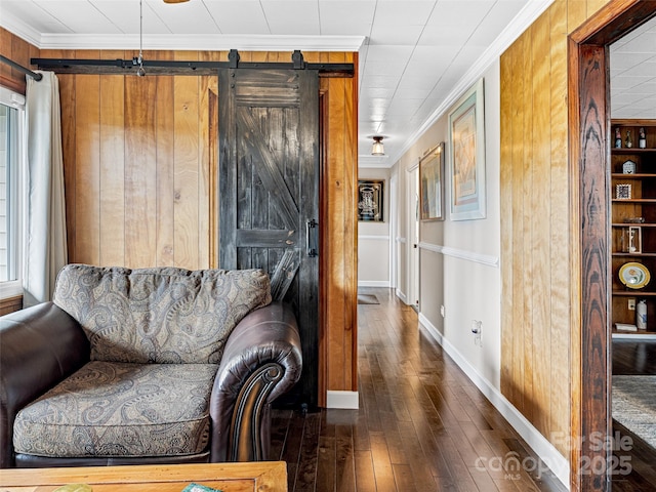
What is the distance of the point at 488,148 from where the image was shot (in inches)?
130

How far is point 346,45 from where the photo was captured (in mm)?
3021

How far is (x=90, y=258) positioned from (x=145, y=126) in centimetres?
95

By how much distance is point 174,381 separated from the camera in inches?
78.9

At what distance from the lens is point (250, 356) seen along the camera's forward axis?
1.84 m

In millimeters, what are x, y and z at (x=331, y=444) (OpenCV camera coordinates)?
(19, 1077, 2562)

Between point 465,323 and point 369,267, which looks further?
point 369,267

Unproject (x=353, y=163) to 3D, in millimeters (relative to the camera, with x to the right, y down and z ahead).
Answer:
(163, -536, 3066)

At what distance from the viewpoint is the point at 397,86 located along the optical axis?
398 cm

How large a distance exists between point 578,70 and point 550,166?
45 centimetres

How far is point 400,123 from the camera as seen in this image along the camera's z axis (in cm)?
547

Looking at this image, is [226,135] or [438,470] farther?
[226,135]

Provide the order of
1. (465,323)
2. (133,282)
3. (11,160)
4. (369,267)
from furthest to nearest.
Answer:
1. (369,267)
2. (465,323)
3. (11,160)
4. (133,282)

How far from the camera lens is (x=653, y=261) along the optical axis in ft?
17.4

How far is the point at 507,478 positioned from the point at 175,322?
1758mm

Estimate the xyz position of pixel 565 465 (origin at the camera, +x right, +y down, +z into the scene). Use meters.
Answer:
(1.09, 1.01, 2.16)

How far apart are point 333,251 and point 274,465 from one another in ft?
6.24

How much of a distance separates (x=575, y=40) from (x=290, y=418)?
2.53 metres

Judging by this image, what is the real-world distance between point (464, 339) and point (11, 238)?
133 inches

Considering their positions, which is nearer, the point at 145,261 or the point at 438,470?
the point at 438,470

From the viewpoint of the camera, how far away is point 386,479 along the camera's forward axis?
7.19ft

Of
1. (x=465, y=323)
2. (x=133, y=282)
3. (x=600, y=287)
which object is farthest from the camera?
(x=465, y=323)

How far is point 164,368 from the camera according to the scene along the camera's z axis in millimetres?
2193
